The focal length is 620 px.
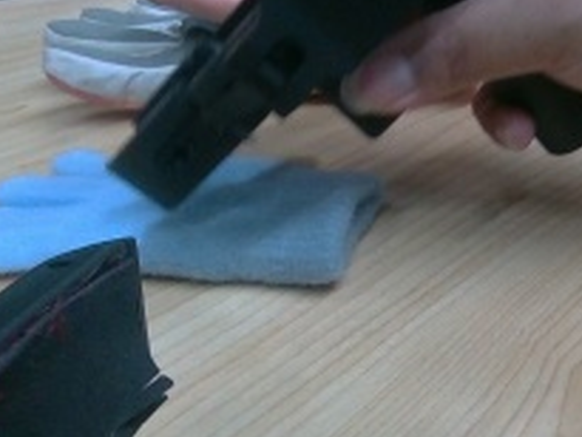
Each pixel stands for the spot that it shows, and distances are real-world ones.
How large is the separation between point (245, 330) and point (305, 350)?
0.019 metres

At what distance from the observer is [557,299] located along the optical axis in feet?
0.592

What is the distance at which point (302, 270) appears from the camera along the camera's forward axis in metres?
0.191

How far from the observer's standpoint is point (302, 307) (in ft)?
0.612

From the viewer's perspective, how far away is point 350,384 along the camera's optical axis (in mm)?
161

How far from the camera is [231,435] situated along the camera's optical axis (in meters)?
0.151

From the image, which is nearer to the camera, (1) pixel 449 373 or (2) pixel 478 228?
(1) pixel 449 373

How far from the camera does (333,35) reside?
149 millimetres

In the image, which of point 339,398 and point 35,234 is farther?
point 35,234

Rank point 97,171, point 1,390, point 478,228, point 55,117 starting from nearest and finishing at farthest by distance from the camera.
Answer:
point 1,390 < point 478,228 < point 97,171 < point 55,117

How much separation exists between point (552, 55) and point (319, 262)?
8.9 centimetres

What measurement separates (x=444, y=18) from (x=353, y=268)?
0.271ft

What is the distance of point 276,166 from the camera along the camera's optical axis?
23.7 centimetres

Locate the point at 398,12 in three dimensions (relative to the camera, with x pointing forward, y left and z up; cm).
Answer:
(14.7, -2.6, 4.9)

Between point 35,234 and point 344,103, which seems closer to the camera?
point 344,103

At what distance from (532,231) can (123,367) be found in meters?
0.165

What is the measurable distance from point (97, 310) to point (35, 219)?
0.504 ft

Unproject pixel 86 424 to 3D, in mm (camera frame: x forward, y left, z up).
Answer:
(79, 25, -25)

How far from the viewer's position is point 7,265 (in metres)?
0.206

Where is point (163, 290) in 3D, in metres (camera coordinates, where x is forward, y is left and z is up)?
(0.198, 0.039, -0.023)

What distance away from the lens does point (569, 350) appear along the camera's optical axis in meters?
0.164

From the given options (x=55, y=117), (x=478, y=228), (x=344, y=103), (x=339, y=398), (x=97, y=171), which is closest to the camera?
(x=339, y=398)

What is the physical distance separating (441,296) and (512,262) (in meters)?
0.030
